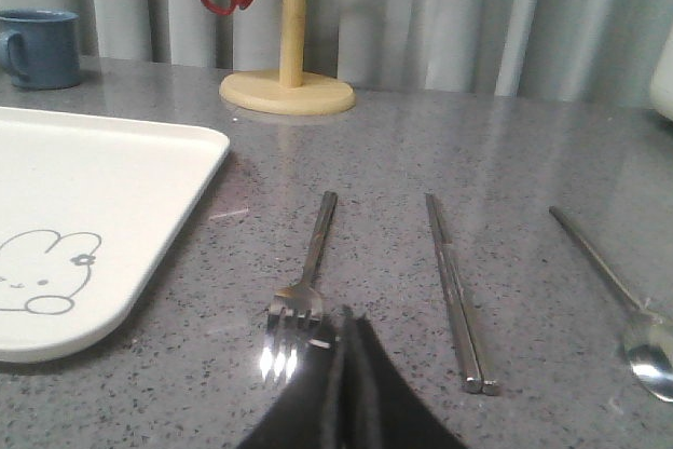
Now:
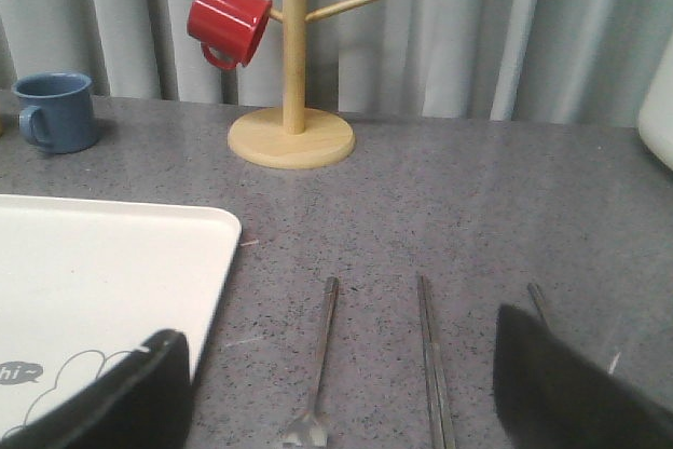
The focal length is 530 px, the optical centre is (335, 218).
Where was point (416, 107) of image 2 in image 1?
[418, 83]
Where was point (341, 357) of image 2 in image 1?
[340, 253]
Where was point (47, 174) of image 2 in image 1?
[21, 102]
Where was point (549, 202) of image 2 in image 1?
[563, 152]
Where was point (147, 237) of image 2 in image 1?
[123, 150]
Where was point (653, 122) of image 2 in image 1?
[666, 86]
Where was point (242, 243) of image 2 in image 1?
[229, 161]
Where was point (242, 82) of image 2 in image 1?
[236, 50]
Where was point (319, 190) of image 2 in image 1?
[317, 130]
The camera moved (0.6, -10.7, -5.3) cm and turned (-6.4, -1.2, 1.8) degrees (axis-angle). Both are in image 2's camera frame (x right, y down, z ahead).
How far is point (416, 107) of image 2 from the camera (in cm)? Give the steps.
Match in image 1: (418, 83)
Lens distortion: small
Without the rotation = (418, 83) rotated by (6.4, 1.2, -1.8) degrees = (427, 14)
Disparity in y = 14 - 107 = -93 px
Pixels from centre = 14 - 218 = -204 px
Depth = (focal length * move down - pixels from centre * move ahead) / disparity = (530 * (-10.7) - (-204) * (-5.3)) / (-93) = (-5671 - 1081.2) / (-93) = -6752.2 / (-93) = 72.6 cm
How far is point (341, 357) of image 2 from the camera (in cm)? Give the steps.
Match in image 1: (340, 253)
Lens distortion: small
Without the rotation = (340, 253) rotated by (6.4, 1.2, -1.8) degrees = (351, 193)
Disparity in y = 193 - 357 = -164 px
Pixels from centre = 193 - 218 = -25 px
Depth = (focal length * move down - pixels from centre * move ahead) / disparity = (530 * (-10.7) - (-25) * (-5.3)) / (-164) = (-5671 - 132.5) / (-164) = -5803.5 / (-164) = 35.4 cm
